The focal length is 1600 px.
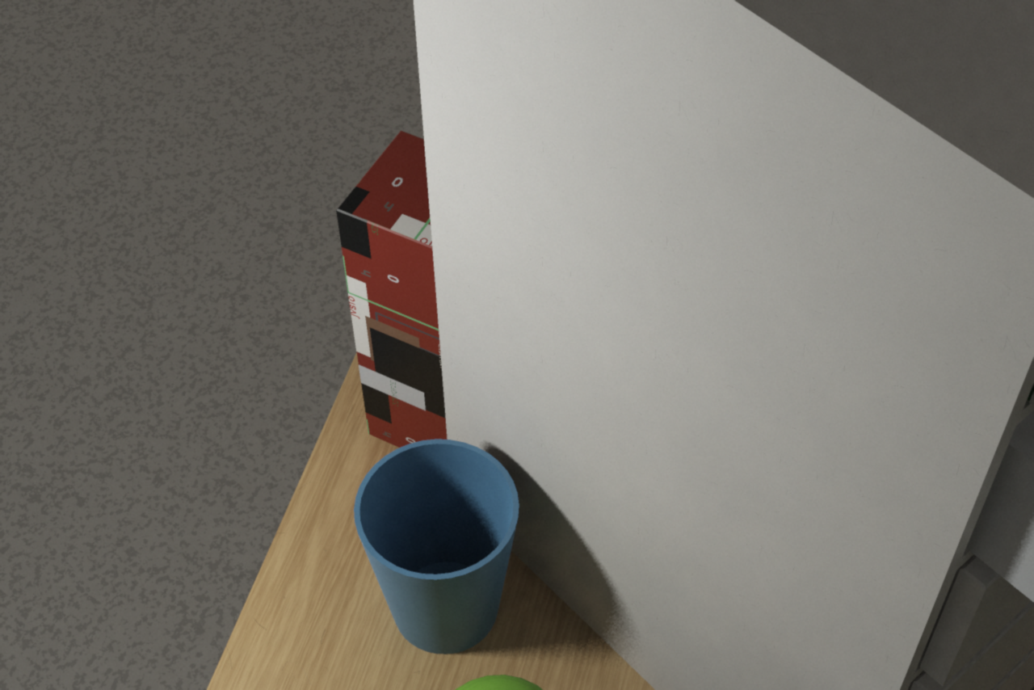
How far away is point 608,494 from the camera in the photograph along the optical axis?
78.3 centimetres

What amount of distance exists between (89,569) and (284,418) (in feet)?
1.01

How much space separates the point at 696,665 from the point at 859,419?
0.28m

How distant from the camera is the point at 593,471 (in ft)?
2.57

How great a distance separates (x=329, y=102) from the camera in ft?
7.89

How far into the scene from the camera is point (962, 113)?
0.47 m

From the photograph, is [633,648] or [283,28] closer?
[633,648]

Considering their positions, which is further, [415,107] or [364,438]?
[415,107]

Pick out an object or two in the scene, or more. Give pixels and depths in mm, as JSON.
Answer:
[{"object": "cup", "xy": [437, 533], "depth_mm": 905}]

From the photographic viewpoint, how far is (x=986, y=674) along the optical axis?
725mm

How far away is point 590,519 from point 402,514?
12.0cm

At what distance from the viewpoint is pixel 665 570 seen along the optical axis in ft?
2.56

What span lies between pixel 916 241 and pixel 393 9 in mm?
2121

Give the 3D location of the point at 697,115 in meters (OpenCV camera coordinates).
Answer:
(0.062, -0.079, 0.552)

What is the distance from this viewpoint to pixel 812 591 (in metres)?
0.68

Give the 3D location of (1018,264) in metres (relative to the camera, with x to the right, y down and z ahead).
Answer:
(0.147, -0.024, 0.469)

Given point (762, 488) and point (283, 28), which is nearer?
point (762, 488)

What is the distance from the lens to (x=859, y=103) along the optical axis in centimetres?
48.4
